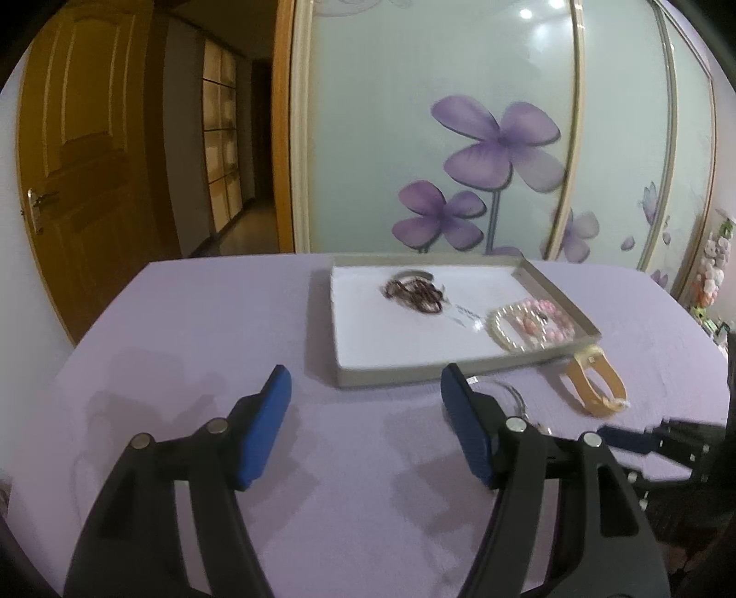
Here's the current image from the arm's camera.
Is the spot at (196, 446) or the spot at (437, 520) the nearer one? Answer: the spot at (196, 446)
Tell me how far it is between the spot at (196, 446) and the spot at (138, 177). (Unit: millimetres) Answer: 1625 mm
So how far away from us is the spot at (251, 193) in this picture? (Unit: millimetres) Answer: 3221 mm
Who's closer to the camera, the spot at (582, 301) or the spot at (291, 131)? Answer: the spot at (582, 301)
